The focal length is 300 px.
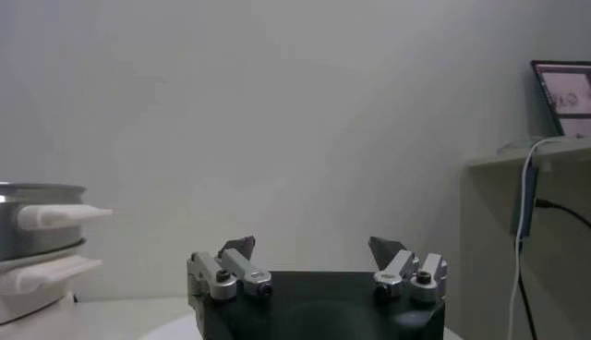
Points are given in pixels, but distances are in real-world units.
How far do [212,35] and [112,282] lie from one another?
0.580m

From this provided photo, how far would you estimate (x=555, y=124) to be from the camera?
821 mm

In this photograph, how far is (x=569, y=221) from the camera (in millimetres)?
861

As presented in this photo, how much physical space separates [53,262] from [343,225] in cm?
55.6

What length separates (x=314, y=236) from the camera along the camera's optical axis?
2.348 feet

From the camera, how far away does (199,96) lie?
0.678 meters

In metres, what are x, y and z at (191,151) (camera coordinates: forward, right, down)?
(0.663, -0.236, -0.044)

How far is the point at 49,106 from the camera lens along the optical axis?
631mm

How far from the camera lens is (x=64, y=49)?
641 millimetres

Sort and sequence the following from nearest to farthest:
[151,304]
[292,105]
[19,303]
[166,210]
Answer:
1. [19,303]
2. [151,304]
3. [166,210]
4. [292,105]

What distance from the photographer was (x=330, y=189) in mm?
730

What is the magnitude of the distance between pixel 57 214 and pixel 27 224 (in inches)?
1.00

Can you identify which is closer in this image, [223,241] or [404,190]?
[223,241]

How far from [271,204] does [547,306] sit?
0.825 m

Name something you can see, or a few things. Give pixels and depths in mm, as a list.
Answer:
- steamer (32,217): 298 mm

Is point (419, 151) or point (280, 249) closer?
point (280, 249)

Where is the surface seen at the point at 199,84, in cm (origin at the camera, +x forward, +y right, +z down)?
(68.0, -22.6, -19.6)

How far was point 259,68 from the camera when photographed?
0.711 meters
